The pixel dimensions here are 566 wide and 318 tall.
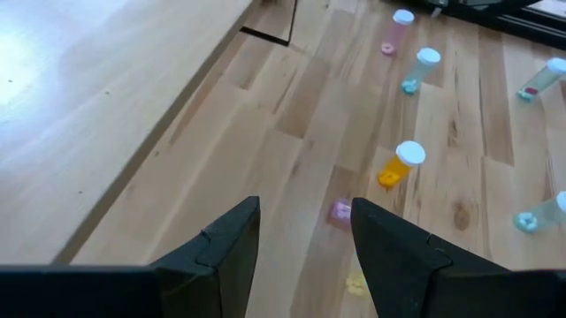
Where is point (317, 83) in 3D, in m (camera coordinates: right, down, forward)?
(0.046, -0.109, 0.400)

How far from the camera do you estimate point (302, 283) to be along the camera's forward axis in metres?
0.268

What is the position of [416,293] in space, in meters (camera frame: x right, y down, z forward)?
(0.031, 0.031, 0.066)

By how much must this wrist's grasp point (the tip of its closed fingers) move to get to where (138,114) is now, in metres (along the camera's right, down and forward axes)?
(-0.095, -0.046, 0.055)

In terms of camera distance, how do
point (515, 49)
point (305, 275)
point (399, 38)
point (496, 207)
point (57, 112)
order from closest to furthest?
1. point (57, 112)
2. point (305, 275)
3. point (496, 207)
4. point (399, 38)
5. point (515, 49)

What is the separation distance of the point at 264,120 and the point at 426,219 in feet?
0.718

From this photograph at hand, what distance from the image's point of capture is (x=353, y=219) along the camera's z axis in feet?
0.345

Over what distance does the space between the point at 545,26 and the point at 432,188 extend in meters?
0.437

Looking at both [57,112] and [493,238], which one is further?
[493,238]

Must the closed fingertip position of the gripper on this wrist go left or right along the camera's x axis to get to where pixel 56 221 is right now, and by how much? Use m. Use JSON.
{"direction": "left", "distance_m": 0.115}

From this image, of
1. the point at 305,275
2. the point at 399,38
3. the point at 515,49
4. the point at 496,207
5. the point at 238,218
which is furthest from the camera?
the point at 515,49

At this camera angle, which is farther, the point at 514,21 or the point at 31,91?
the point at 514,21

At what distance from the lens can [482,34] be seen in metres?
0.510

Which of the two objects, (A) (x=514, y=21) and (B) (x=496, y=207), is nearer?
(B) (x=496, y=207)

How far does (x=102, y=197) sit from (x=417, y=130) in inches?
14.22

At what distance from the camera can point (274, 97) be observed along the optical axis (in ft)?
1.239

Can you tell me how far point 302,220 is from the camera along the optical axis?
0.978 feet

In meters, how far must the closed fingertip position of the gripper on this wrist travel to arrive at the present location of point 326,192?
0.212

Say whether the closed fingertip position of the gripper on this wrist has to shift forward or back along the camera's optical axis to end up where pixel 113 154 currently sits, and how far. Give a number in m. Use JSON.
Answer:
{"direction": "forward", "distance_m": 0.041}

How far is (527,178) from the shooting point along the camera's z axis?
357mm

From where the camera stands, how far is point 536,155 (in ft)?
1.240

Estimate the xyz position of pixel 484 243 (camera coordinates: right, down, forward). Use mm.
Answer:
(216, 89, 307)

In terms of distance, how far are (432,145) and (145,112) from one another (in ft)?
1.109

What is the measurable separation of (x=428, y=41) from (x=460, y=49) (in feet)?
0.182

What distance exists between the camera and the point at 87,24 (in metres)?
0.196

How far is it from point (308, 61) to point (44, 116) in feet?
1.098

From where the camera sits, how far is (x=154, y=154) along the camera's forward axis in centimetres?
31.7
